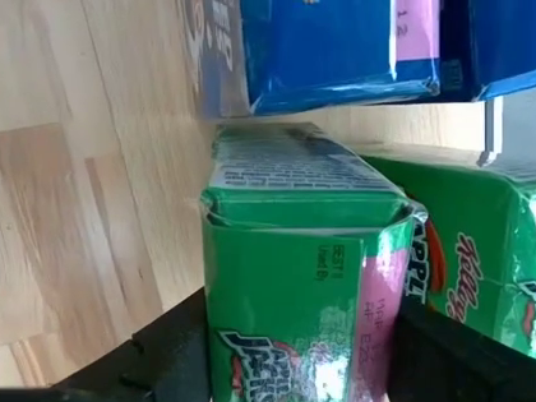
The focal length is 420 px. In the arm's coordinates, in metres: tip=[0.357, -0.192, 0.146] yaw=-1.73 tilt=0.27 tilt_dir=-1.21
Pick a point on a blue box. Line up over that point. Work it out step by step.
Blue box: pixel (290, 56)
Where the gripper would land: (298, 302)
Offset right in the picture ≈ -0.009 m
Offset up in the picture ≈ 0.057 m
Picture right, in the arm's axes = (cos(yaw), sin(yaw)) = (cos(-1.73), sin(-1.73)) = (-0.159, -0.987)
Picture up, in the arm's axes = (-sin(yaw), cos(yaw)) = (0.987, -0.159)
Move = offset right × picture right + offset up × picture up = -0.009 × (-0.159, -0.987) + 0.057 × (0.987, -0.159) = (0.058, 0.000) m
Target = tip + move = (0.357, -0.192) + (0.058, 0.000) = (0.415, -0.192) m
Distance to move = √(0.058² + 0.000²) = 0.058 m
Lined up before moving (within 0.02 m)? 0.058 ≥ 0.02, so no
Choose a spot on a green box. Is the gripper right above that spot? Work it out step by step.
Green box: pixel (309, 218)
Where the gripper would land: (298, 302)
Offset right in the picture ≈ -0.007 m, after correcting for the viewing angle (in raw pixels, the point is right of the landing spot)
Offset up in the picture ≈ 0.027 m
Picture right, in the arm's axes = (cos(yaw), sin(yaw)) = (cos(-1.73), sin(-1.73)) = (-0.159, -0.987)
Picture up, in the arm's axes = (-sin(yaw), cos(yaw)) = (0.987, -0.159)
Move = offset right × picture right + offset up × picture up = -0.007 × (-0.159, -0.987) + 0.027 × (0.987, -0.159) = (0.028, 0.003) m
Target = tip + move = (0.357, -0.192) + (0.028, 0.003) = (0.385, -0.189) m
Distance to move = √(0.028² + 0.003²) = 0.028 m
Lined up (within 0.02 m)? 0.028 ≥ 0.02, so no
